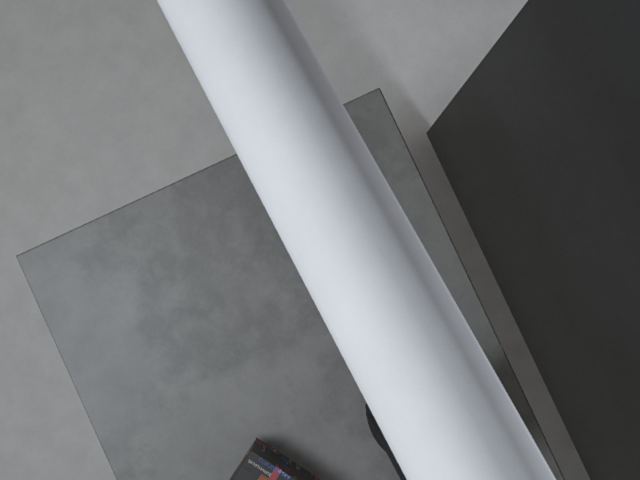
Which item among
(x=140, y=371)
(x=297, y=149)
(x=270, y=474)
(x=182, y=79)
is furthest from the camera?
(x=182, y=79)

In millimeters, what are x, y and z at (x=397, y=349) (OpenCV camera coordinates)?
(44, 62, 432)

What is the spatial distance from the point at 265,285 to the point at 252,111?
0.535m

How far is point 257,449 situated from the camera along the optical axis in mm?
931

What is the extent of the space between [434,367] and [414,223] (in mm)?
575

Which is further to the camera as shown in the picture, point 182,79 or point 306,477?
point 182,79

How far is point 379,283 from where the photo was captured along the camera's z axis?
0.441 meters

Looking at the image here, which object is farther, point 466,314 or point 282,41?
point 466,314

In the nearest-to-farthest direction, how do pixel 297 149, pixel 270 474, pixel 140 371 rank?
pixel 297 149 → pixel 270 474 → pixel 140 371

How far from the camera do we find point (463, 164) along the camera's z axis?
1.650 meters

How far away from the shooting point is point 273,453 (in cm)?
95.8

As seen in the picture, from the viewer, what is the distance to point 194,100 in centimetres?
187.9

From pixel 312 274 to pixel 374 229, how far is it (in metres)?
0.047

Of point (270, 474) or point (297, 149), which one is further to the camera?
point (270, 474)

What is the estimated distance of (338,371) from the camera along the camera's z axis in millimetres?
986

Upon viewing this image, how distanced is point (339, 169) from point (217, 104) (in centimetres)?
9.7

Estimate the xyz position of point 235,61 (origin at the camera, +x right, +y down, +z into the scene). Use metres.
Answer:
(-0.053, -0.111, 0.479)

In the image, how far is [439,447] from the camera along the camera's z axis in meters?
0.421

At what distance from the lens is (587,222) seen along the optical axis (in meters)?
1.093

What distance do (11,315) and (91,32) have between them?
2.354 ft

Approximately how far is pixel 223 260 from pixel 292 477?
283 millimetres

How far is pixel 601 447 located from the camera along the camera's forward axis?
5.242ft

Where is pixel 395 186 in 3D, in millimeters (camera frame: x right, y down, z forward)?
(98, -69, 994)
